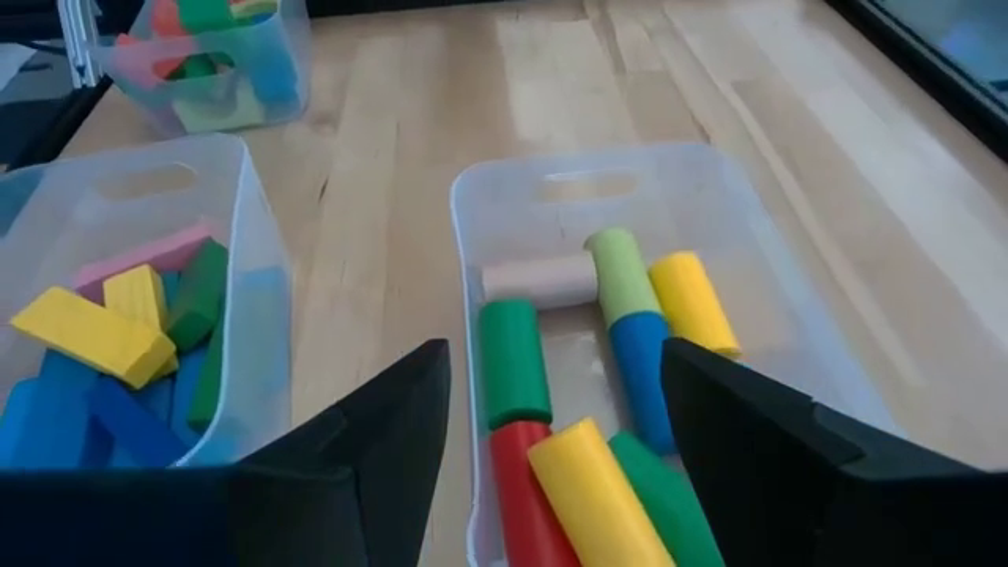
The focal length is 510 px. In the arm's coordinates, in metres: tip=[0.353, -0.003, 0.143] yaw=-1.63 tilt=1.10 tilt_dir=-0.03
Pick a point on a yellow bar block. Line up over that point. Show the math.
Yellow bar block: pixel (615, 537)
Where the gripper would land: (552, 536)
Error right in the image: about 0.021 m
Error up in the image: about -0.004 m
Image right, in the arm's axes = (cos(yaw), sin(yaw)) = (cos(-1.63), sin(-1.63)) = (-0.059, -0.998)
Image up, in the arm's axes = (-sin(yaw), cos(yaw)) = (0.998, -0.059)
Move = error right * image right + error up * image up = 0.021 * (-0.059, -0.998) + (-0.004) * (0.998, -0.059) = (-0.005, -0.021) m
Goal = tip + move = (0.353, -0.003) + (-0.005, -0.021) = (0.348, -0.024) m
Distance to move = sqrt((-0.005)^2 + (-0.021)^2) = 0.022 m
Lined up already (within 0.02 m)? 0.022 >= 0.02, so no
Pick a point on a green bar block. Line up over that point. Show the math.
Green bar block: pixel (515, 388)
Where the gripper would land: (552, 536)
Error right in the image: about -0.013 m
Error up in the image: about 0.063 m
Image right, in the arm's axes = (cos(yaw), sin(yaw)) = (cos(-1.63), sin(-1.63)) = (-0.059, -0.998)
Image up, in the arm's axes = (-sin(yaw), cos(yaw)) = (0.998, -0.059)
Move = error right * image right + error up * image up = -0.013 * (-0.059, -0.998) + 0.063 * (0.998, -0.059) = (0.064, 0.009) m
Goal = tip + move = (0.353, -0.003) + (0.064, 0.009) = (0.417, 0.006) m
Distance to move = sqrt(0.064^2 + 0.009^2) = 0.065 m
Lined up already (within 0.02 m)? 0.065 >= 0.02, so no
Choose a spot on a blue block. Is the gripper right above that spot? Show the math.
Blue block: pixel (638, 333)
Where the gripper would land: (552, 536)
Error right in the image: about 0.047 m
Error up in the image: about 0.091 m
Image right, in the arm's axes = (cos(yaw), sin(yaw)) = (cos(-1.63), sin(-1.63)) = (-0.059, -0.998)
Image up, in the arm's axes = (-sin(yaw), cos(yaw)) = (0.998, -0.059)
Move = error right * image right + error up * image up = 0.047 * (-0.059, -0.998) + 0.091 * (0.998, -0.059) = (0.088, -0.052) m
Goal = tip + move = (0.353, -0.003) + (0.088, -0.052) = (0.441, -0.055) m
Distance to move = sqrt(0.088^2 + (-0.052)^2) = 0.102 m
Lined up (within 0.02 m)? 0.102 >= 0.02, so no
